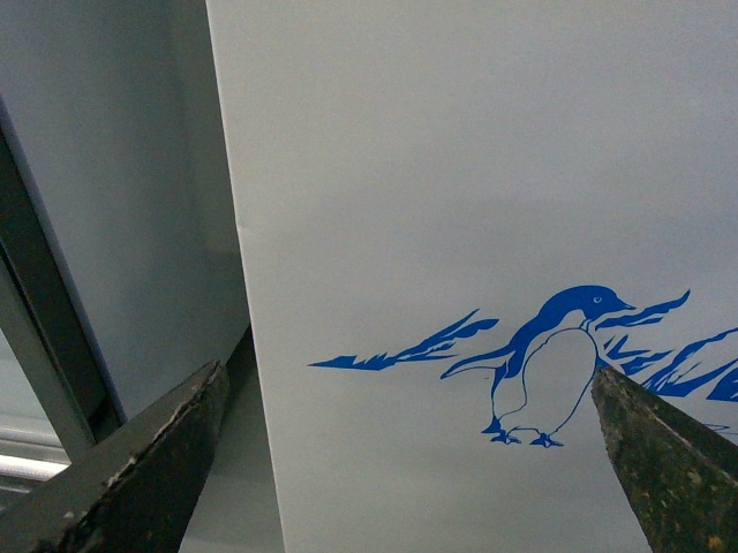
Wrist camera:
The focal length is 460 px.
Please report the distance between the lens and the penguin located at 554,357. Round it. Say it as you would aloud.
twenty-six centimetres

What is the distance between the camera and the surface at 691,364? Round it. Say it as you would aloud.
twenty-six centimetres

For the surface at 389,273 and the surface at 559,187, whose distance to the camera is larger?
the surface at 389,273

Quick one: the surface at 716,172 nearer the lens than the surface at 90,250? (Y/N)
Y

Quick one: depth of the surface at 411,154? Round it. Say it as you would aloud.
twenty-one centimetres

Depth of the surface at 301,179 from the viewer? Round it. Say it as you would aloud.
twenty-two centimetres

